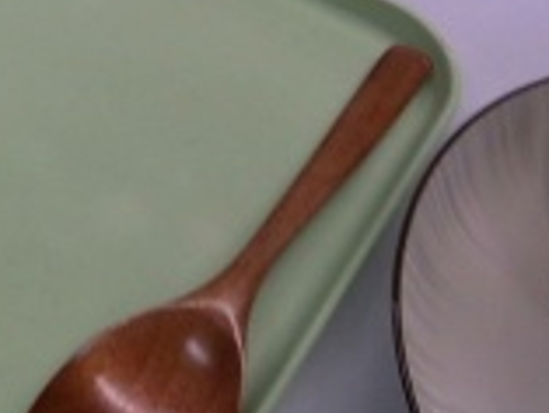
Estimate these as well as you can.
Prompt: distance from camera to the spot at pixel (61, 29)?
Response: Its depth is about 24.4 centimetres.

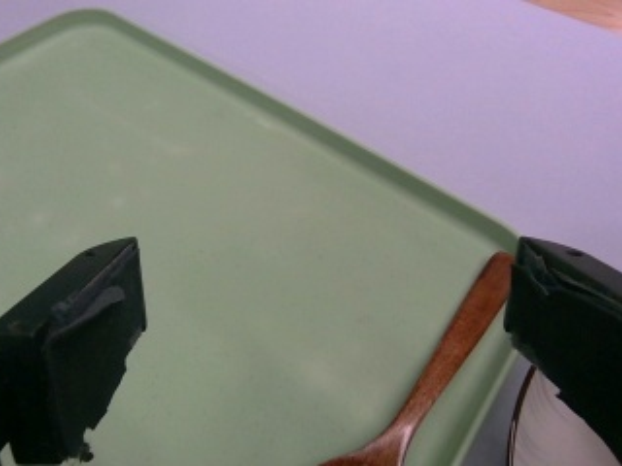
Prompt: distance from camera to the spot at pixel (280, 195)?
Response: Its depth is about 23.4 centimetres.

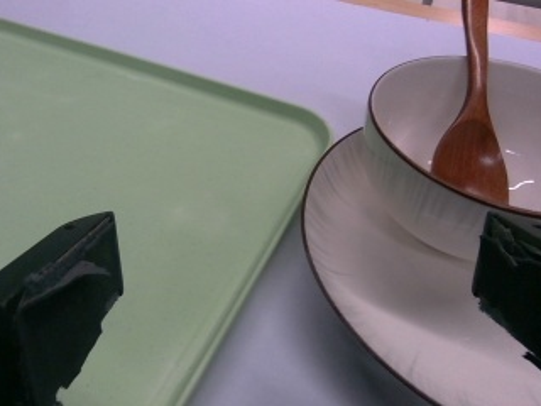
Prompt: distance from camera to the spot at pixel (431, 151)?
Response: Its depth is about 20.8 centimetres.

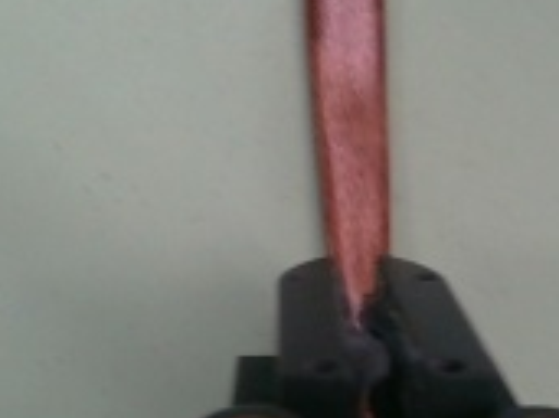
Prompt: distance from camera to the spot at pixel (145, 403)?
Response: Its depth is about 14.2 centimetres.

